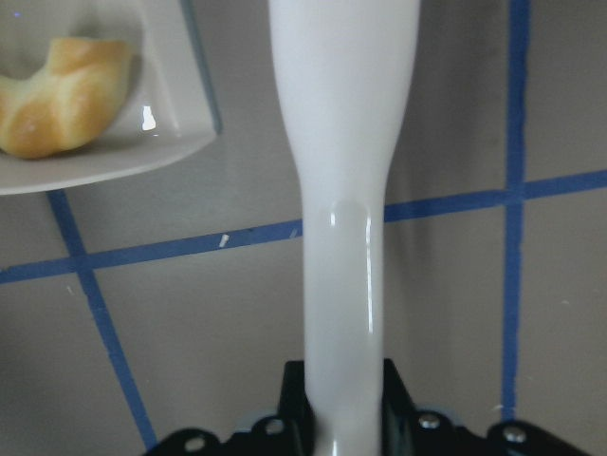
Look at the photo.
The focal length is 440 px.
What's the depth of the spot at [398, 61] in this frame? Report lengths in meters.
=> About 0.128 metres from the camera.
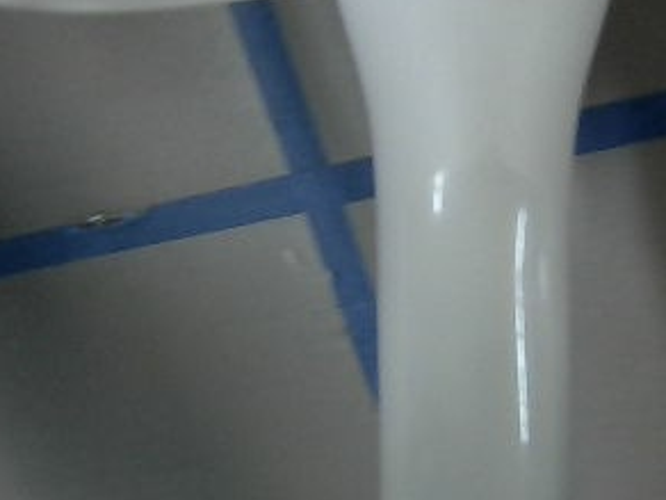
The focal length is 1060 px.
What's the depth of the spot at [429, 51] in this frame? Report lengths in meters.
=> About 0.123 metres from the camera.
